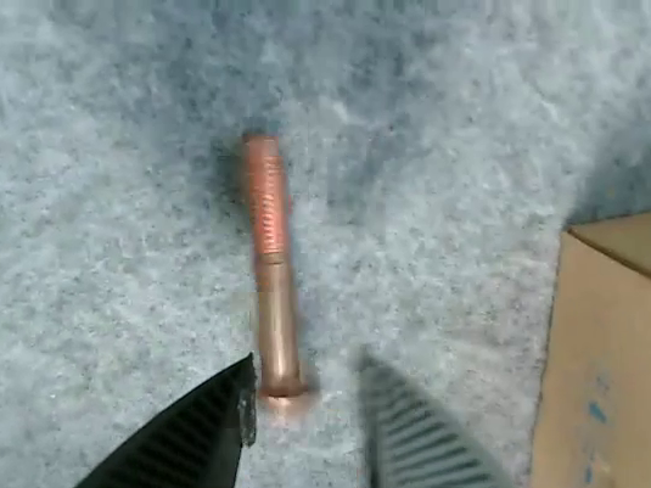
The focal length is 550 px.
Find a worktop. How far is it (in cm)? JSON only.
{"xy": [46, 242], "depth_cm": 13.3}
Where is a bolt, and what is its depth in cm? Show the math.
Location: (268, 242)
Edge pixels: (258, 133), (285, 397)
Span in the image = √((285 - 258)² + (397 - 133)²) = 265 px
True span ≈ 7.3 cm
Depth = focal length × true span / span in the image = 550 × 7.3 / 265 = 15.2 cm
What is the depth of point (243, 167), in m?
0.134
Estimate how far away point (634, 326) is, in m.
0.134
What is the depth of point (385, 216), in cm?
14.5
